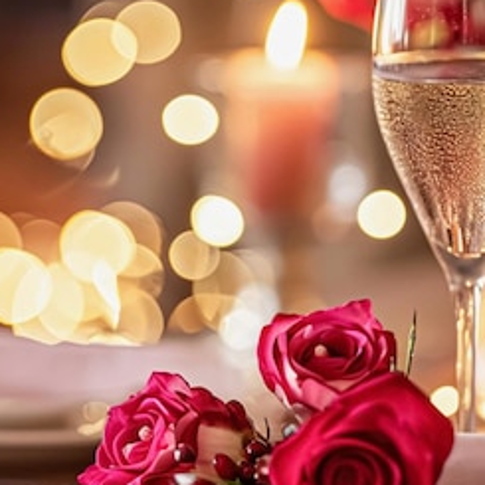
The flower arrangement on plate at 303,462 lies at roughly 3.8ft from the camera.
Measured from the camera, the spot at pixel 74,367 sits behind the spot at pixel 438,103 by 1.6ft.
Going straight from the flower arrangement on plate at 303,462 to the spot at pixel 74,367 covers 2.2ft.
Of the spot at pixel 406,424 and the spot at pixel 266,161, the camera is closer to the spot at pixel 406,424.
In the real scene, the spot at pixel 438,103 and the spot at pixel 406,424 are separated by 0.8ft, point to point.
